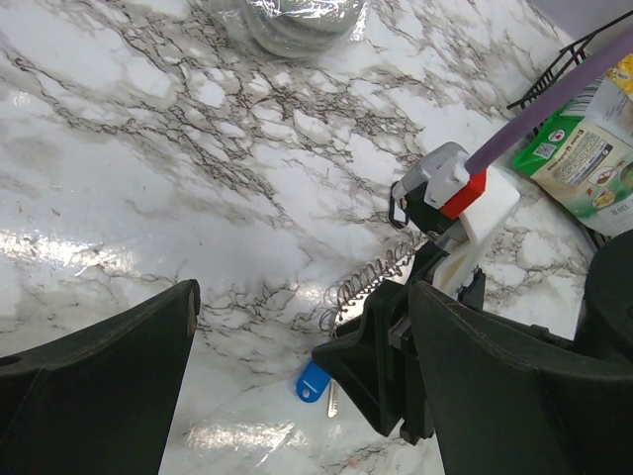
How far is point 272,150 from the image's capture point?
1.055ft

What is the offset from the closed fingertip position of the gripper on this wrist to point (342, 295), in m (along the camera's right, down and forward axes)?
(0.027, 0.027, 0.186)

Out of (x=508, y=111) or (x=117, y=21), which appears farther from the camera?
(x=508, y=111)

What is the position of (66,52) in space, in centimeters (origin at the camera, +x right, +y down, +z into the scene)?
(-16.9, -12.6, 25.6)

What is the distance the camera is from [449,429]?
10.6cm

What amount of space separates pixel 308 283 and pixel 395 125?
191 millimetres

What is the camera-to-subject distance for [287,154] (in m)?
0.328

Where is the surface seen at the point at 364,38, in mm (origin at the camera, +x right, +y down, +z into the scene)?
(46, -207, 391)

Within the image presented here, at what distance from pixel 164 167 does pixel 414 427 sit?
0.771 ft

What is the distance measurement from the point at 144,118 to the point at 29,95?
0.067 meters

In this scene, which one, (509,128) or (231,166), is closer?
(509,128)

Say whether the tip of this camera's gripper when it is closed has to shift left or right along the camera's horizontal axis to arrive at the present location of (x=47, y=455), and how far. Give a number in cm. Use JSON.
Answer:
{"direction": "left", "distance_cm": 4.3}

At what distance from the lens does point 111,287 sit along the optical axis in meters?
0.250

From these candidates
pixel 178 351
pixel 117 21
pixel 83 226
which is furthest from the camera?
pixel 117 21

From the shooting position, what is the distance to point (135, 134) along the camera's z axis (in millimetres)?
270

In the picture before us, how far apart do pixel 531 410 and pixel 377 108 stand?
0.360 m

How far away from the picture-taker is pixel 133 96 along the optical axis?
27.3 centimetres

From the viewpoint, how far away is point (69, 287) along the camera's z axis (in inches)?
9.41

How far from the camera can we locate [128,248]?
258 millimetres

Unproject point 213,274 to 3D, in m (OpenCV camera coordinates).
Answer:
(-0.078, 0.024, 0.283)

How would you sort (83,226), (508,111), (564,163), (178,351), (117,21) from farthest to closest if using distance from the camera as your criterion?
(508,111), (564,163), (117,21), (83,226), (178,351)

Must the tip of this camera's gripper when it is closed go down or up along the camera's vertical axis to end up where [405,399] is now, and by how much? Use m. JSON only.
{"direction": "down", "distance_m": 0.069}

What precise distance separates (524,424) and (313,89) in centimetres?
33.3

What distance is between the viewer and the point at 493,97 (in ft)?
1.591

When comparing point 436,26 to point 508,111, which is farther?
point 508,111

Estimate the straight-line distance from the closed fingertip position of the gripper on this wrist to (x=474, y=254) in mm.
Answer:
73
